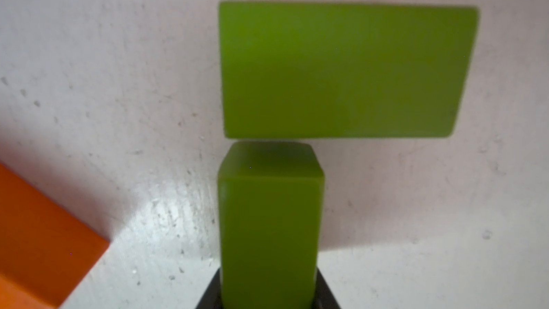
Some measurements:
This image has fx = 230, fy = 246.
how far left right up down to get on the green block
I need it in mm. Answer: Left: 1 mm, up: 32 mm.
